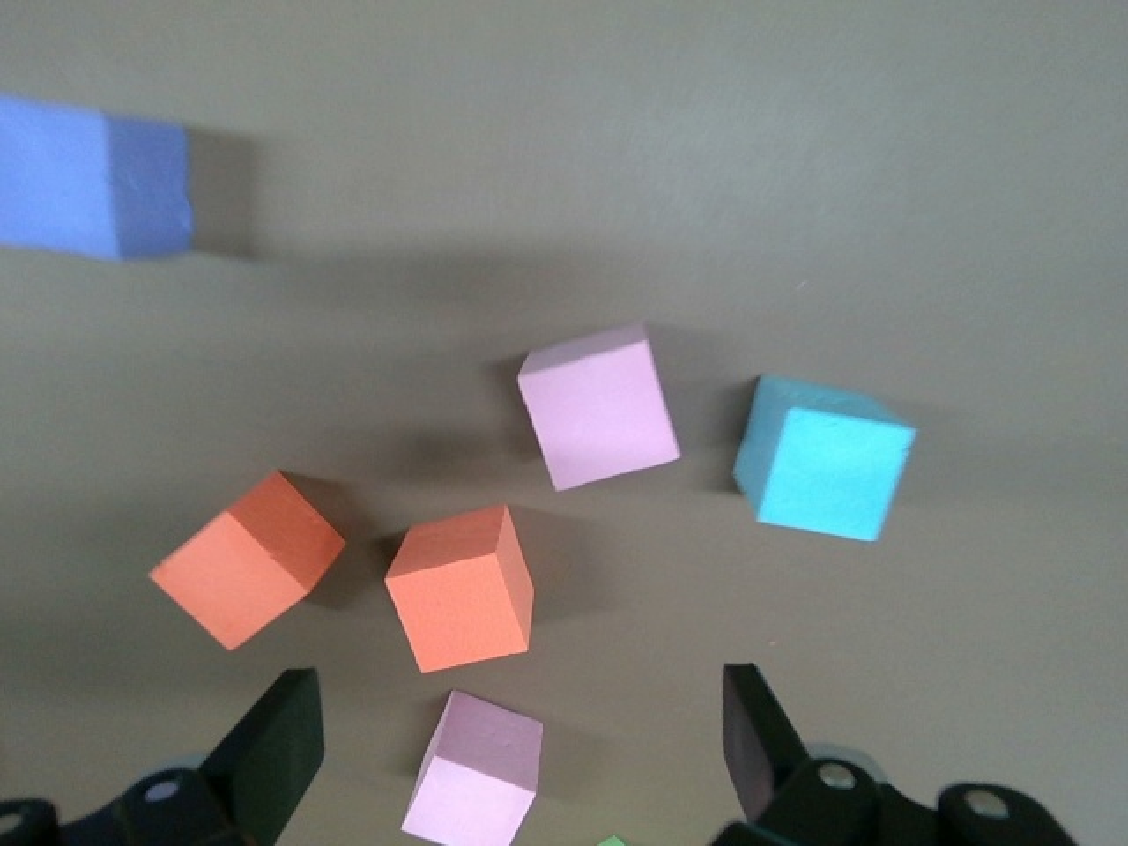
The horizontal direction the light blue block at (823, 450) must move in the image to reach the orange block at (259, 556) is left.
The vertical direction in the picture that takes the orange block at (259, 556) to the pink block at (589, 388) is up.
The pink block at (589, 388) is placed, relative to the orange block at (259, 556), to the right in this shot.
